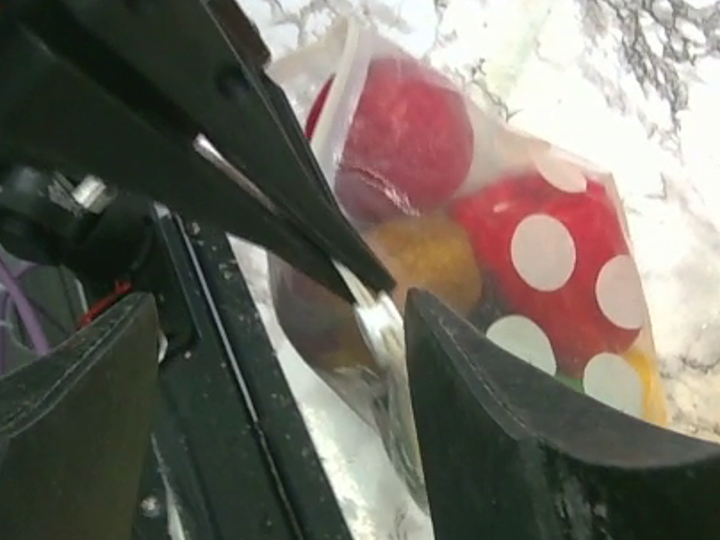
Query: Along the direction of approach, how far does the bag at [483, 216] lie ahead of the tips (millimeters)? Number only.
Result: 86
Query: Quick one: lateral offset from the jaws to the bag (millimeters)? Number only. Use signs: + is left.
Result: -73
